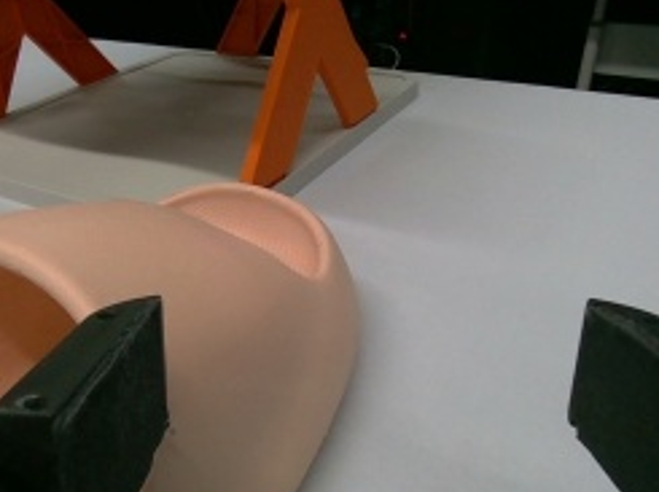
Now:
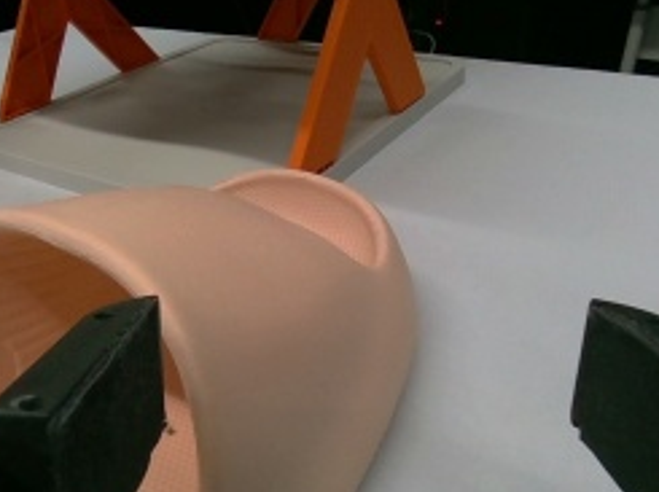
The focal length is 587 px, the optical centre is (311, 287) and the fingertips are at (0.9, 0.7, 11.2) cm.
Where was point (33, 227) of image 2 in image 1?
out of view
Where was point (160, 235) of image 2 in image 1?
[98, 250]
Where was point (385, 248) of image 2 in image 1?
[328, 259]
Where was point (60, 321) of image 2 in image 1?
[4, 335]
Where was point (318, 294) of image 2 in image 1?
[255, 305]
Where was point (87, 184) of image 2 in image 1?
[42, 197]
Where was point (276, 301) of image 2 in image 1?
[212, 312]
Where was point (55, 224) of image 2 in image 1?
out of view
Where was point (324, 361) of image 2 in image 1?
[261, 369]
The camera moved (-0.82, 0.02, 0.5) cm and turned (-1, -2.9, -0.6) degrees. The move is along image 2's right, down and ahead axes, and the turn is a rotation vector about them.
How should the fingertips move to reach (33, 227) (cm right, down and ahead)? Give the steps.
Same point in image 1: out of view, so can't triangulate
Estimated depth ≈ 12.6 cm
Right of the camera = (x - centre x) · depth / focal length = (33 - 311) · 12.6 / 587 = -6.0 cm
Down from the camera = (y - centre y) · depth / focal length = (227 - 287) · 12.6 / 587 = -1.3 cm
From the fingertips = (right, down, depth) - fingertips = (-6.0, -1.3, 12.6) - (0.9, 0.7, 11.2) = (-6.9, -2.0, 1.4) cm
Between the fingers? no
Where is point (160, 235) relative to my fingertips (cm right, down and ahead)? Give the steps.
Same point in image 1: (98, 250)
Lens distortion: small
Without the rotation = (98, 250) rotated by (1, 2.9, 0.6) degrees = (131, 238)
Shift in x = 131 - 160 = -29 px
Pixels from centre = 131 - 311 = -180 px
Depth = (focal length · move right - pixels from centre · move ahead) / shift = (587 · (-0.82) - (-180) · 0.5) / (-29) = (-481.34 - (-90)) / (-29) = -391.34 / (-29) = 13.5 cm
Right of the camera = (x - centre x) · depth / focal length = (160 - 311) · 13.5 / 587 = -3.5 cm
Down from the camera = (y - centre y) · depth / focal length = (235 - 287) · 13.5 / 587 = -1.2 cm
From the fingertips = (right, down, depth) - fingertips = (-3.5, -1.2, 13.5) - (0.9, 0.7, 11.2) = (-4.4, -1.9, 2.3) cm
Between the fingers? no
